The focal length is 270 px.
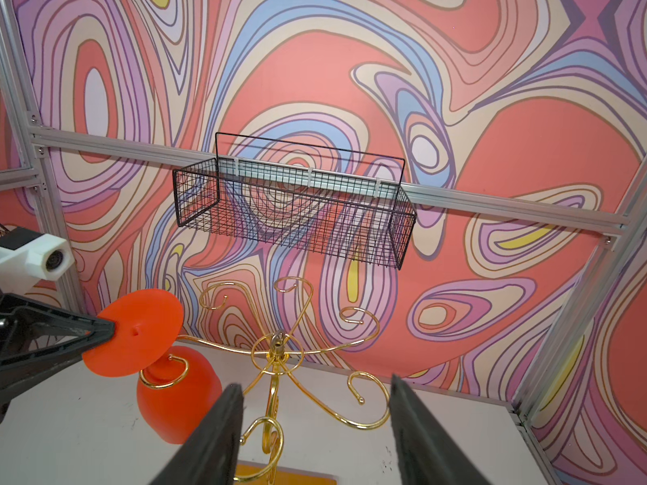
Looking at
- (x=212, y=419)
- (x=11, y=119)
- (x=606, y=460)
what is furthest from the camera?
(x=11, y=119)

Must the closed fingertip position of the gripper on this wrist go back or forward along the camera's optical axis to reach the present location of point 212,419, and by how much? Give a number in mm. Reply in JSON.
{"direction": "back", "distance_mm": 20}

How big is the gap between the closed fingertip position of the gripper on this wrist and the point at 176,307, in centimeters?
19.3

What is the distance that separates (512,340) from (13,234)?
34.59 inches

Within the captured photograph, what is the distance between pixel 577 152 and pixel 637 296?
0.846ft

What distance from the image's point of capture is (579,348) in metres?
0.597

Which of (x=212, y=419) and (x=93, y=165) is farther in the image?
(x=93, y=165)

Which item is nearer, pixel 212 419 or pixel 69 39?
pixel 212 419

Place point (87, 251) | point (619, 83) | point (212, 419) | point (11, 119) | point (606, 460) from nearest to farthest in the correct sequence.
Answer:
point (212, 419)
point (619, 83)
point (606, 460)
point (11, 119)
point (87, 251)

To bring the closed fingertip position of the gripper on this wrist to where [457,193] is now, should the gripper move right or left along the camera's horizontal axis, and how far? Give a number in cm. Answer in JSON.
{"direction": "right", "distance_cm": 26.3}

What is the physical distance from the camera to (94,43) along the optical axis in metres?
0.520

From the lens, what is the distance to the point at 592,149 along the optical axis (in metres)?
0.506

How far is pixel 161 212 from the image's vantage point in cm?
64.0

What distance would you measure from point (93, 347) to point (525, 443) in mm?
804

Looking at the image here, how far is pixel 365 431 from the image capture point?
57.4 cm

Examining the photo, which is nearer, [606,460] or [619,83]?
[619,83]

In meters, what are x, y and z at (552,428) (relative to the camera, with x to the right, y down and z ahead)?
(0.516, 0.391, 0.629)

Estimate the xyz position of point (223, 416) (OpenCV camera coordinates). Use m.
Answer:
(-0.029, 0.046, 0.076)

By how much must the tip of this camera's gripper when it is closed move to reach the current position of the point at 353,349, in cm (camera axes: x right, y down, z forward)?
(8.0, 21.3, 62.4)

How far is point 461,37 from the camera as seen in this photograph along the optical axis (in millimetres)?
482

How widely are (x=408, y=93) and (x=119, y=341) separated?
0.560 metres

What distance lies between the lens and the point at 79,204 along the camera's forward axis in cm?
64.5

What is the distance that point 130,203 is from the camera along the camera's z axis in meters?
0.637

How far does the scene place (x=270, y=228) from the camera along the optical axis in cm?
63.3

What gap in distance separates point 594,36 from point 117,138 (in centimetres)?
91.0

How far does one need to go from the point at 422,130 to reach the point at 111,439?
2.633 ft

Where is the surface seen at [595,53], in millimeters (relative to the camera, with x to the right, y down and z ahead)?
(447, -289, 463)
